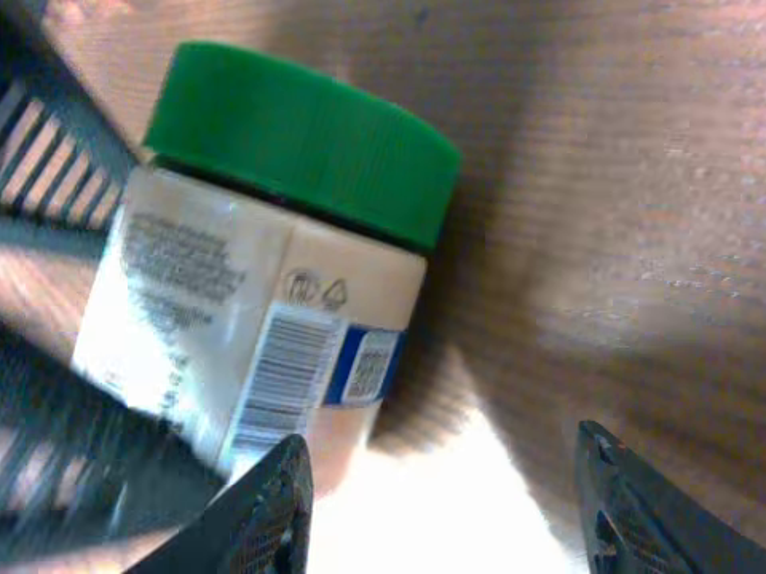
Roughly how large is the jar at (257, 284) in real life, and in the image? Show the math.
Physical size ≈ 7.1 cm
Edge pixels: (197, 455), (331, 78)
Apparent size = √((331 - 197)² + (455 - 78)²) = 400 px
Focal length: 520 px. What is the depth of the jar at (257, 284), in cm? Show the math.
Depth = focal length · physical size / apparent size = 520 · 7.1 / 400 = 9.2 cm
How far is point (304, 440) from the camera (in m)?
0.098
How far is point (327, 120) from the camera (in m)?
0.092
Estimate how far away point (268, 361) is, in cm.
9.3
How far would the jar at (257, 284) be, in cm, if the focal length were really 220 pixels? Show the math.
Depth = focal length · physical size / apparent size = 220 · 7.1 / 400 = 3.9 cm
